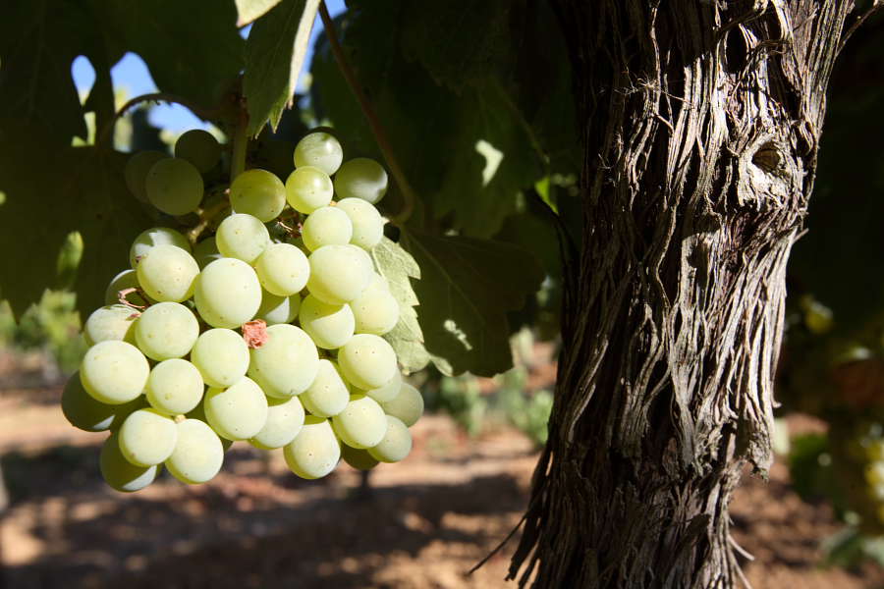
Width of the grape cluster @ (248, 325) please. Roughly is fine.
Answer: about 0.10 meters
I'd like to know the distance between the grape cluster @ (248, 325) and the single grape @ (93, 408). Roughly is fine.
Answer: about 0.04 meters
Work out how far the single grape @ (93, 408) is from the camera's viewpoint. Roughly is fine.
Answer: about 0.23 meters
